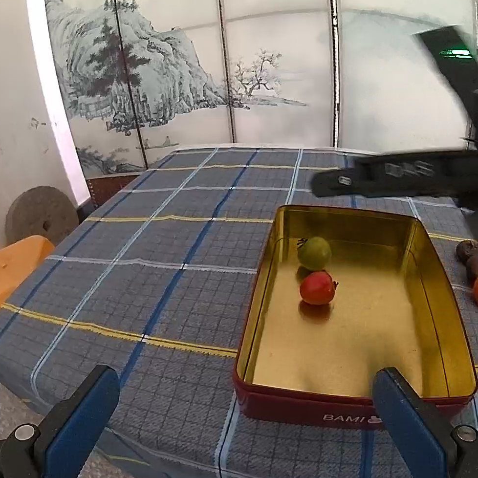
From where the picture was taken, the orange stool at (4, 276) is about 65.2 centimetres away.
Given the brown fruit at (466, 249) and the round millstone at (41, 215), the farther one from the lens is the round millstone.
The 3D distance between the plaid tablecloth at (156, 261) and the red tin box at (346, 411) comes to 28.1 centimetres.
Edge to edge, the red fruit at (317, 288) spans 3.6 centimetres.
